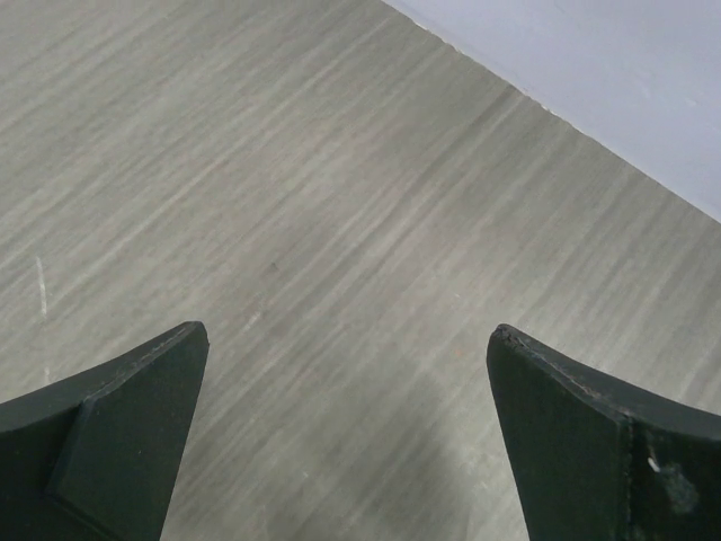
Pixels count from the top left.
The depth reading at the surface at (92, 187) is 23.4 cm.
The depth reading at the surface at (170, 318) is 20.9 cm.
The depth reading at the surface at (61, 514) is 7.6 cm.
